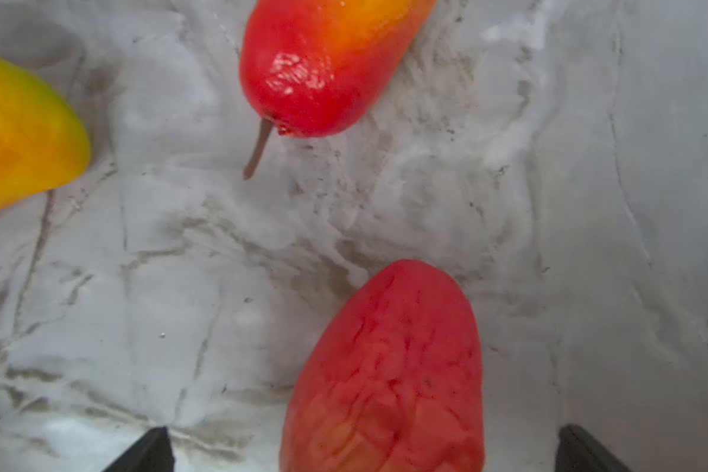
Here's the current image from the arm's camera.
* **the strawberry at 384,409 vertical displacement from fingertip boresight, wrist camera:** Up 0.7 cm
* **the strawberry at 384,409 offset left or right of the fingertips:** Right 0.5 cm
